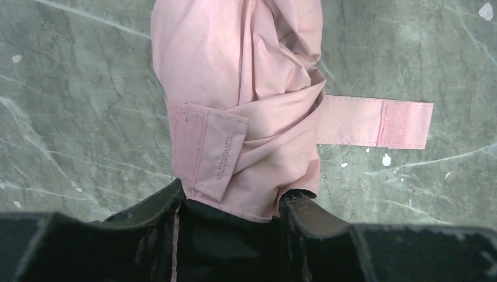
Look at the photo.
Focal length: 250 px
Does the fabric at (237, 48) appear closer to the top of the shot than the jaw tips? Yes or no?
yes
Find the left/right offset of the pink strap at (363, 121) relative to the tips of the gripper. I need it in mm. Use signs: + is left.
-78
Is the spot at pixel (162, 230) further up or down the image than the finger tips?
down
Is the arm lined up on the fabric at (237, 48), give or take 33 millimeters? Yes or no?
no
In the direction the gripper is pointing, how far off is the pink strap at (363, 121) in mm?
30
